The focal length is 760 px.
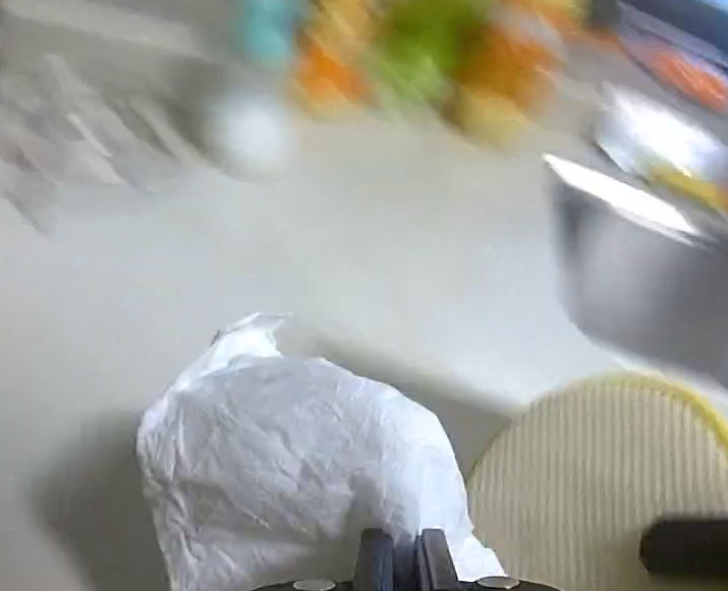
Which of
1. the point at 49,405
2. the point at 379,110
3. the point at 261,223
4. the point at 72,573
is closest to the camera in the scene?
the point at 72,573

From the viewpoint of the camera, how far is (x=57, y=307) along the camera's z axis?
0.325m

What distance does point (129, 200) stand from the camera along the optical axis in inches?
16.60

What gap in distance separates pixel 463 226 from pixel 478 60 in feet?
0.817

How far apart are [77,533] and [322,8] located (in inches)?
19.31

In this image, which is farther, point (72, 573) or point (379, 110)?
point (379, 110)

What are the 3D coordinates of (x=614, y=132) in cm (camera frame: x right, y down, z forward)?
(28.0, -18.8, 82.2)

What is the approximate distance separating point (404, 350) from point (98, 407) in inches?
5.96

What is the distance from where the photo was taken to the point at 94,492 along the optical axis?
24.5 cm

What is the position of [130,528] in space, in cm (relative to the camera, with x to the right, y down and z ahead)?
(-7.8, 7.6, 23.7)

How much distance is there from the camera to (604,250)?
0.776 meters

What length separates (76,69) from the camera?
0.547 meters

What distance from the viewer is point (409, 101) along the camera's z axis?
0.707 meters

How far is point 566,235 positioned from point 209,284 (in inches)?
12.08

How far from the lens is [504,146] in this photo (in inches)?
28.08

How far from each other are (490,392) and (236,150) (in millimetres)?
250

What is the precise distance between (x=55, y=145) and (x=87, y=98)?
0.081m

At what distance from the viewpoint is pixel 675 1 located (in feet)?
2.782

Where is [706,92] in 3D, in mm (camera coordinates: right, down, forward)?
(395, -246, 811)

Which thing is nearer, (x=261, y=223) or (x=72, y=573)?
(x=72, y=573)

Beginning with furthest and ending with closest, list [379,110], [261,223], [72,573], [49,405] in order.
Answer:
[379,110], [261,223], [49,405], [72,573]

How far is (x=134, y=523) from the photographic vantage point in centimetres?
24.0

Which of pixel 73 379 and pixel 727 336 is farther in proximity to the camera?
pixel 727 336
